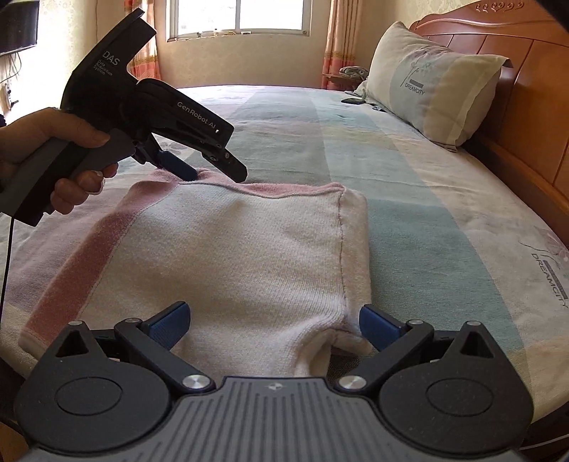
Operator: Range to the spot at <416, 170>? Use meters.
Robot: around 0.436 m
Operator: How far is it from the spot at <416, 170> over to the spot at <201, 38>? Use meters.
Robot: around 2.567 m
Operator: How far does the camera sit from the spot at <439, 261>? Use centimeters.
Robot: around 24.3 cm
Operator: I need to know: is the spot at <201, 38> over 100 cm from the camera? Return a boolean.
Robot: true
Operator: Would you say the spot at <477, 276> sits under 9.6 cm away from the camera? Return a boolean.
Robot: false
